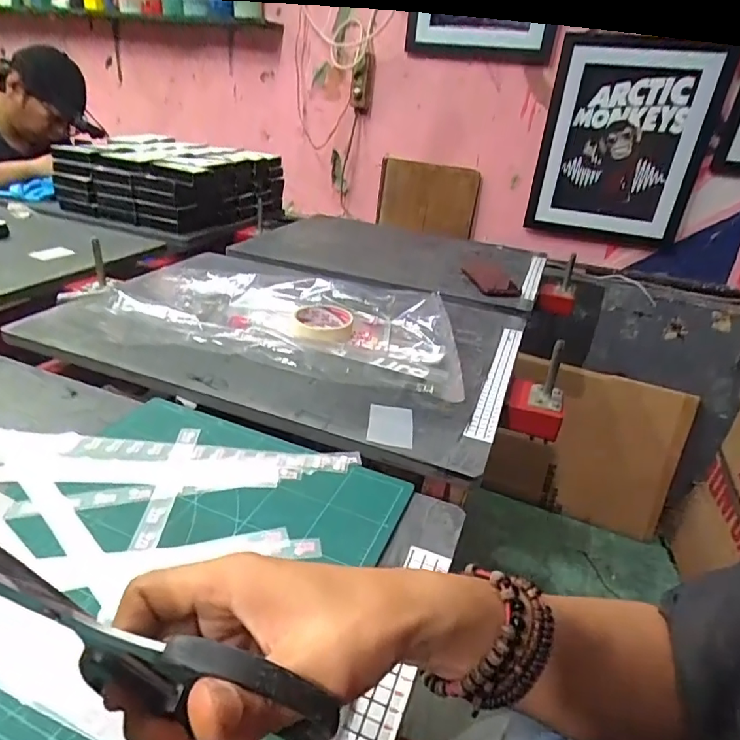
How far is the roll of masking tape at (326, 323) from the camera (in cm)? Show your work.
Edges: (292, 320), (353, 325)
Real size ≈ 8.8 cm
Apparent size = √((353 - 292)² + (325 - 320)²) = 61 px
Focal length ≈ 500 px
Depth = focal length × real size / apparent size = 500 × 8.8 / 61 = 72.1 cm
